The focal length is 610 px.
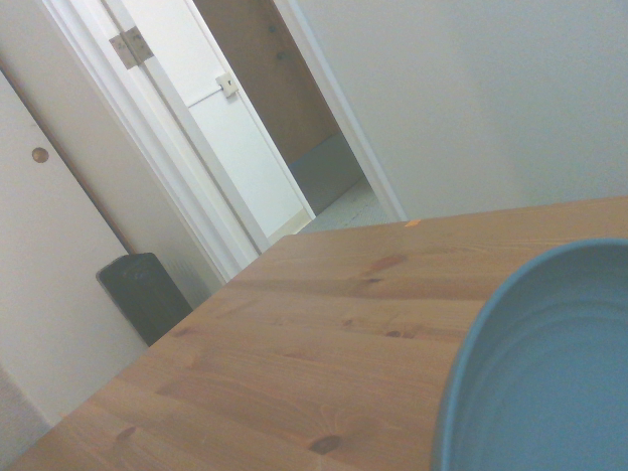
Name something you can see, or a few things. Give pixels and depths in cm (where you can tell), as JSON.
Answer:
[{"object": "plate", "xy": [554, 375]}, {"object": "worktop", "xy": [292, 347], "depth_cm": 65.8}, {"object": "open white door", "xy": [206, 125]}]

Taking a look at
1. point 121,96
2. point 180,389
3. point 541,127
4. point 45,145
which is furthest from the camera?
point 45,145

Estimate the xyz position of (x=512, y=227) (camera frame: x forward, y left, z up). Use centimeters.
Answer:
(64.3, -20.8, 0.8)

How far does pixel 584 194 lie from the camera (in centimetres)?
97.5

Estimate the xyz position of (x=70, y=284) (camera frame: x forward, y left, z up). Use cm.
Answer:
(236.1, 94.0, -18.9)

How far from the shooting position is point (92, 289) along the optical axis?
2412mm

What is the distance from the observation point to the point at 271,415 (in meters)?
0.559

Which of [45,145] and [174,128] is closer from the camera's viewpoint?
[174,128]

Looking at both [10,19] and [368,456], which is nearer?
[368,456]

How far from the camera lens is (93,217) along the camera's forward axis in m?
2.464

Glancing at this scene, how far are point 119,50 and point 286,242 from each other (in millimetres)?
1277

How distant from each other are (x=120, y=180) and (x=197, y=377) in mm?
1653

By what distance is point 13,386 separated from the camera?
2.681 ft

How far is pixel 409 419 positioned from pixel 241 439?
0.565 ft

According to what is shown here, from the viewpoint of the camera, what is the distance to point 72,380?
2.318m

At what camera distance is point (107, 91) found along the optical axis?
1.923 metres

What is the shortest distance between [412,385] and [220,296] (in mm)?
495

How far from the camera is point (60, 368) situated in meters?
2.292
